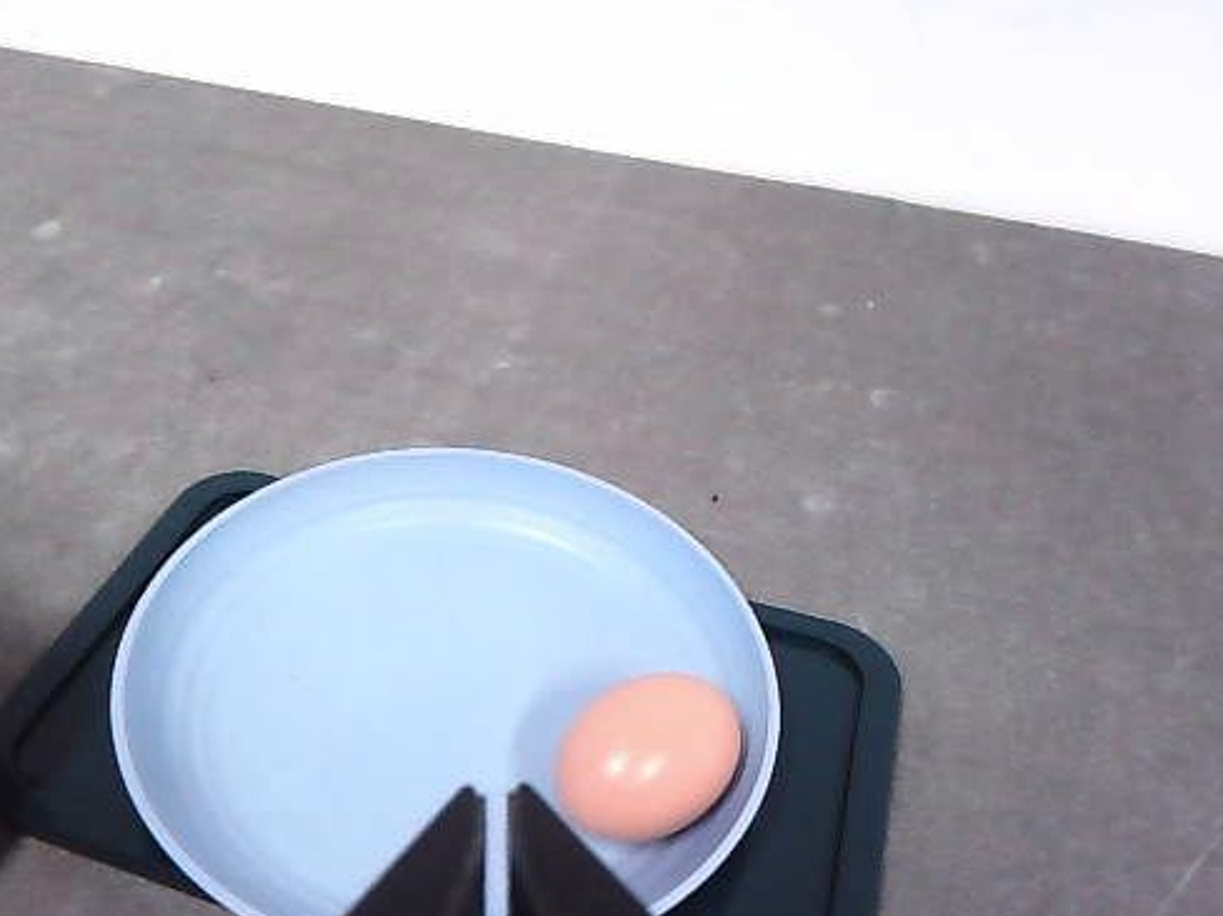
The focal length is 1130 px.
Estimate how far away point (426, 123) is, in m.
0.697
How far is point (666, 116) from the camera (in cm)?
65.3
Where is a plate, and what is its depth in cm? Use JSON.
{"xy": [383, 636], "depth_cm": 38.0}
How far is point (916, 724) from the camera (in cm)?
37.3
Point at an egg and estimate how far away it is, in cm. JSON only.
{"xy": [651, 752], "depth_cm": 31.0}
